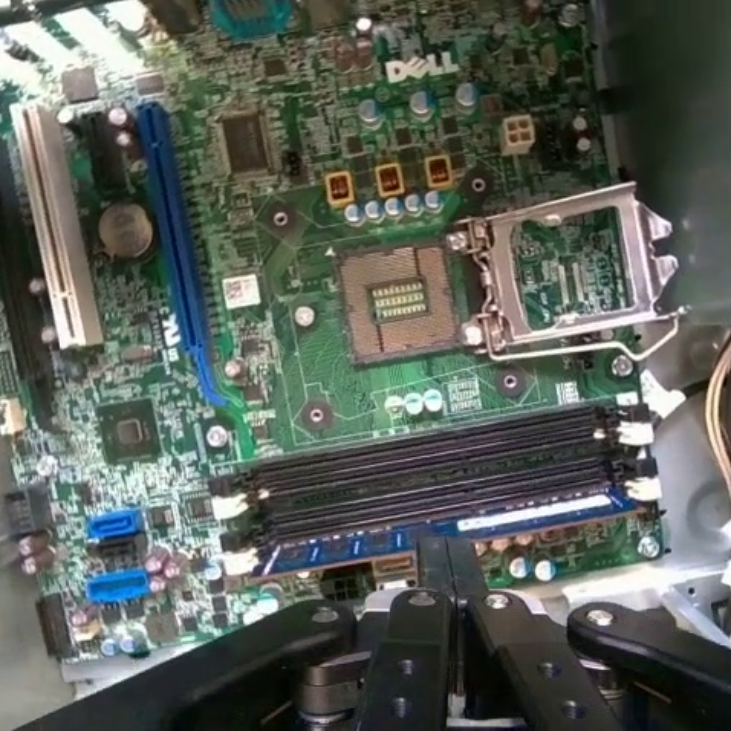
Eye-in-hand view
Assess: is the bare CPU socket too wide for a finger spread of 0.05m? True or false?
False
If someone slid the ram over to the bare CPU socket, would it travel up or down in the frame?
Up
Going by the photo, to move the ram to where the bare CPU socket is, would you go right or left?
Left
